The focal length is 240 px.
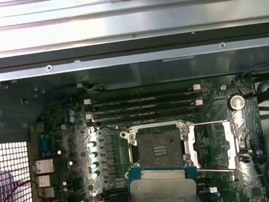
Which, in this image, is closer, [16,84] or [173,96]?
[16,84]

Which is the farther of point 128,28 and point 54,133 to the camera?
point 128,28

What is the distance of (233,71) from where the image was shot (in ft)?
1.037

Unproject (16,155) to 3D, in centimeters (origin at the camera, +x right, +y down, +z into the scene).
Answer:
(-13.4, 6.3, 28.1)

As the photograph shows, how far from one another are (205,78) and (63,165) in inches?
9.07

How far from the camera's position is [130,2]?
380mm

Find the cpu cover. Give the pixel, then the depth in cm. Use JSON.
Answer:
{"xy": [218, 145], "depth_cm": 32.3}

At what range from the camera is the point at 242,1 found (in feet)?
1.189

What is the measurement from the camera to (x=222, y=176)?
1.041ft

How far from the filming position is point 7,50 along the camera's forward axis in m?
0.381

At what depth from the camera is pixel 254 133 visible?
32.1 cm

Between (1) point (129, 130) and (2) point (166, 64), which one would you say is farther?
(1) point (129, 130)

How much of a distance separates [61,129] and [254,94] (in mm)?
265

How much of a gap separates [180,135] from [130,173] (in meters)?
0.179

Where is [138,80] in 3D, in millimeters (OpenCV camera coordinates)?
(6, -26, 317)

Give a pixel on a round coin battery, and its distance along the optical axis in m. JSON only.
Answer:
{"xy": [236, 101], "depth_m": 0.322}

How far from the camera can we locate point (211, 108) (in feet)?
1.080

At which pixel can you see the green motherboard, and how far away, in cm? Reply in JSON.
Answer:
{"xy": [58, 145], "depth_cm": 33.9}

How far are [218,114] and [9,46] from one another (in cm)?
32.6

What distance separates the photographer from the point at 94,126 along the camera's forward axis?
1.077 ft
